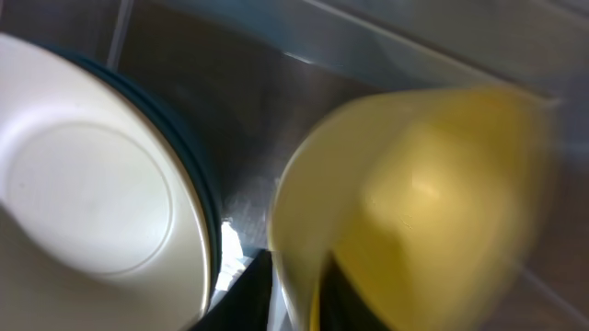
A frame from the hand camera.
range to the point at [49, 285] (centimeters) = 17.9
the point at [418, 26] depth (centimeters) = 18.6
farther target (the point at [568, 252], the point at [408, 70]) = point at [568, 252]
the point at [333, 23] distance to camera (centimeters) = 18.5
